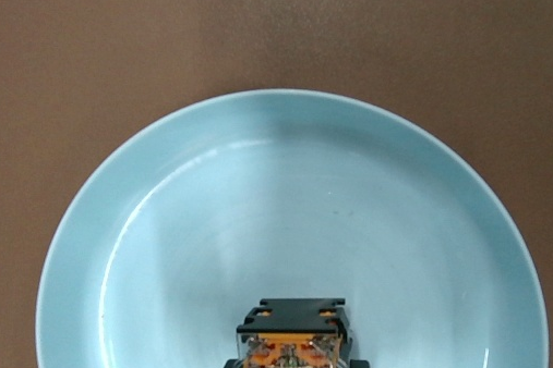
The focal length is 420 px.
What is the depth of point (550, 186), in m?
0.16
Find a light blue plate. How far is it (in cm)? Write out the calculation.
Pixel: (250, 196)
Edge pixels: (46, 258), (536, 276)
Apparent size = √((536 − 46)² + (276 − 258)²) = 490 px
Actual size ≈ 17.3 cm
Depth = focal length × actual size ÷ apparent size = 420 × 17.3 ÷ 490 = 14.8 cm
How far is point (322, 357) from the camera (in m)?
0.13
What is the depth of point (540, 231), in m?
0.16
